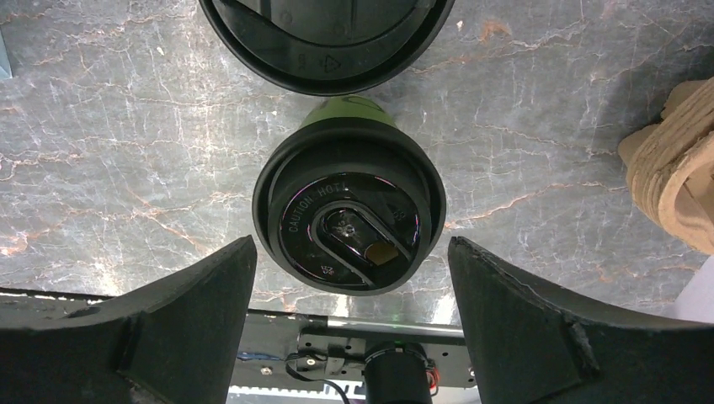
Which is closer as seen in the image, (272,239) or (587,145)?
(272,239)

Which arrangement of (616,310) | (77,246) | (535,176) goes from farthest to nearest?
(77,246) → (535,176) → (616,310)

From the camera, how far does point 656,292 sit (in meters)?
0.349

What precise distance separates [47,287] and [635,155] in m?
0.482

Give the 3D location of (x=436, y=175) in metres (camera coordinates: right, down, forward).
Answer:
(0.035, -0.012, 0.156)

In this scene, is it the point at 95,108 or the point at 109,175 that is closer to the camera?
the point at 95,108

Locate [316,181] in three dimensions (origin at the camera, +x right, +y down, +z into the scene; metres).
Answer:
(-0.015, -0.009, 0.144)

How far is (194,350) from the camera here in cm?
9.2

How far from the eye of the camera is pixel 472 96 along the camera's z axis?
25.0cm

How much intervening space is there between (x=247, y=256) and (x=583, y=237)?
0.976 ft

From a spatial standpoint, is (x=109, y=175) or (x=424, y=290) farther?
(x=424, y=290)

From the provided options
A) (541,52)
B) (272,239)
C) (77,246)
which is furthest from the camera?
(77,246)

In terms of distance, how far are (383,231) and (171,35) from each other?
0.188 metres

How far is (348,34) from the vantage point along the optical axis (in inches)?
4.70

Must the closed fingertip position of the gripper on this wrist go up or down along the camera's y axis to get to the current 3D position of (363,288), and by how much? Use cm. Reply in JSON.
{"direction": "down", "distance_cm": 2.5}

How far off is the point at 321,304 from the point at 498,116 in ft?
0.740

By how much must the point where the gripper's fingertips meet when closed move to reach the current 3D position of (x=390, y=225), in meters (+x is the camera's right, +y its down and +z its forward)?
(0.017, -0.007, 0.006)

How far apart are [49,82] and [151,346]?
257 mm

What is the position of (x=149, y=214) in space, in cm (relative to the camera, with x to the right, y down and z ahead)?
(-16.6, 0.9, 29.3)

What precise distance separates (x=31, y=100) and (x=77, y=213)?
9.0cm

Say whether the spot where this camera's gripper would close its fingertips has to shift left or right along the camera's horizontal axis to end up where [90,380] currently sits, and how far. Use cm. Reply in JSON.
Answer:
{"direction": "left", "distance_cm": 4.1}

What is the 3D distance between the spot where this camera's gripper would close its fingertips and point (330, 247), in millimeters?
15

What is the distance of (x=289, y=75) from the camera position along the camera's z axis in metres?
0.131

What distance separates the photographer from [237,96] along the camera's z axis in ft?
0.810

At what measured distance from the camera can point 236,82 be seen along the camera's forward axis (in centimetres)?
24.2

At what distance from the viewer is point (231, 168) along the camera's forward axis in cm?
27.4

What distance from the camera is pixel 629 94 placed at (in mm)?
252
